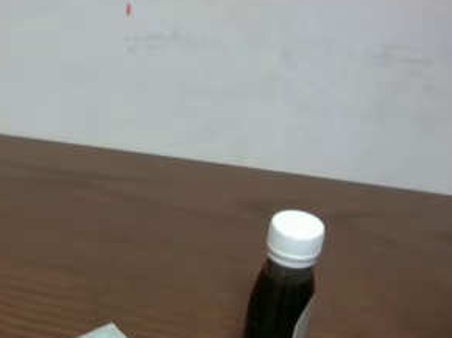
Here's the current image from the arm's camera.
Would you say the white cap located at (x=296, y=228) is narrower than 5.9 cm?
Yes

Keeping the camera still, which direction would the white cap located at (x=296, y=228) have to move to be centred left-to-right in the image? Answer left or right.
left

Measured from the camera's view, what's the offset of the white cap located at (x=296, y=228) from the bottle located at (x=276, y=324) in left/right, up/down and forward/back? Use centimeters. Roughly is fine. Positive means right and down and forward.
(1, -6, -2)

